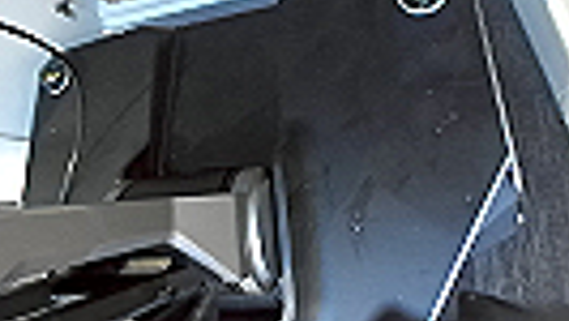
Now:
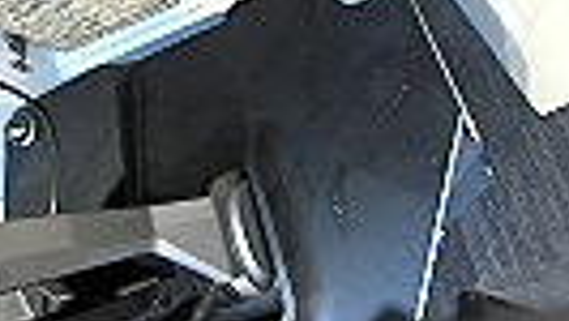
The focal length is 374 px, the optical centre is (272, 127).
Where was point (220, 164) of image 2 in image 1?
[246, 152]
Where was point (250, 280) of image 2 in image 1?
[255, 279]
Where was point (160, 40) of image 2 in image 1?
[206, 8]
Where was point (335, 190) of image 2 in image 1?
[357, 207]
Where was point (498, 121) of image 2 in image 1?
[538, 161]
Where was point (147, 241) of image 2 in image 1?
[163, 233]
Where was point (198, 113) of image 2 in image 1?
[232, 95]
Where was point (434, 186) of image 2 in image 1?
[462, 225]
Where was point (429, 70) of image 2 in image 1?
[484, 103]
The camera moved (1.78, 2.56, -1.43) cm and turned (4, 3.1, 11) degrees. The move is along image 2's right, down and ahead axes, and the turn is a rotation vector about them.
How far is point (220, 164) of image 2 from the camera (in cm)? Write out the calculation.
Same point in image 1: (246, 152)
Lens distortion: small
Corrected for the turn = (246, 152) rotated by (-4, -3.1, -11) degrees = (233, 185)
Shift in y = 185 - 164 = 21 px
Pixels from centre = 185 - 127 = 58 px
Depth = (focal length * move down - pixels from centre * move ahead) / shift = (374 * 2.56 - 58 * (-1.43)) / 21 = (957.44 - (-82.94)) / 21 = 1040.38 / 21 = 49.5 cm
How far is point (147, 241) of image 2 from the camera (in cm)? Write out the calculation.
Same point in image 1: (163, 233)
Lens distortion: small
Corrected for the turn = (163, 233) rotated by (-4, -3.1, -11) degrees = (164, 285)
Shift in y = 285 - 241 = 44 px
Pixels from centre = 285 - 127 = 158 px
Depth = (focal length * move down - pixels from centre * move ahead) / shift = (374 * 2.56 - 158 * (-1.43)) / 44 = (957.44 - (-225.94)) / 44 = 1183.38 / 44 = 26.9 cm
